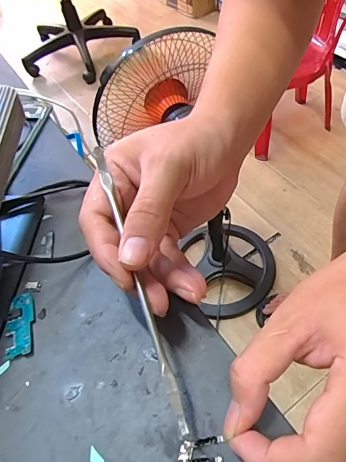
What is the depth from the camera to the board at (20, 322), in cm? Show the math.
Edge pixels: (21, 294), (19, 356)
Physical size parallel to the image plane ~ 4.1 cm
Apparent size = sqrt((21 - 19)**2 + (356 - 294)**2) = 62 px
Focal length ~ 390 px
Distance = focal length * physical size / apparent size = 390 * 4.1 / 62 = 25.8 cm
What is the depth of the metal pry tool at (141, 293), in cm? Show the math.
Edge pixels: (96, 147), (189, 441)
Physical size parallel to the image plane ~ 17.4 cm
Apparent size = sqrt((189 - 96)**2 + (441 - 147)**2) = 308 px
Distance = focal length * physical size / apparent size = 390 * 17.4 / 308 = 22.0 cm
